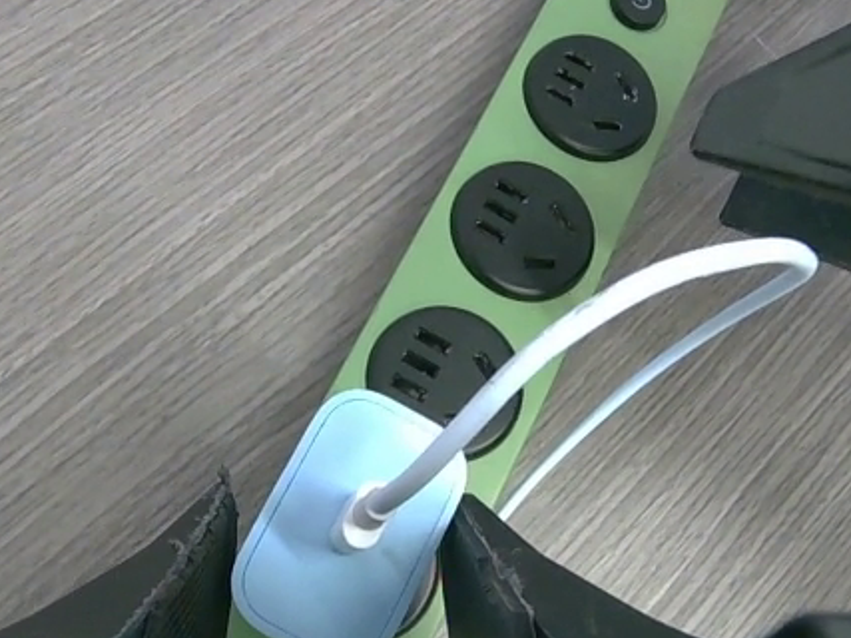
Operator: Were the round socket at (523, 230) and the plug at (331, 599) swapped, would the camera then see the plug at (331, 599) to the right or left of the round socket at (523, 230)?
(A) right
(B) left
Robot: A
Operator: Copying the photo's arrangement of the plug at (331, 599) and the round socket at (523, 230) onto a shelf, which side would the plug at (331, 599) occupy, left or right?
(A) left
(B) right
Robot: A
